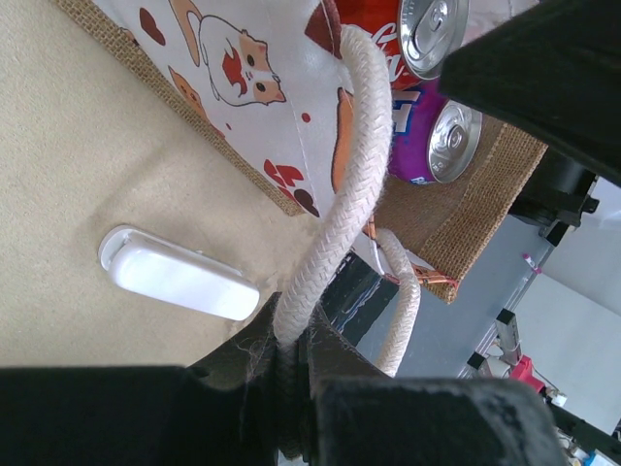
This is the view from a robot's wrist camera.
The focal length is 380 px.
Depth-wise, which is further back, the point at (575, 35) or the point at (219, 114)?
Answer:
point at (219, 114)
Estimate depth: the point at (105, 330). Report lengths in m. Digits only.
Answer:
0.245
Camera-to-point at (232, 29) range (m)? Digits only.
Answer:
0.117
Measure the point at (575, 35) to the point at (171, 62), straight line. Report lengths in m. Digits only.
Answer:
0.154
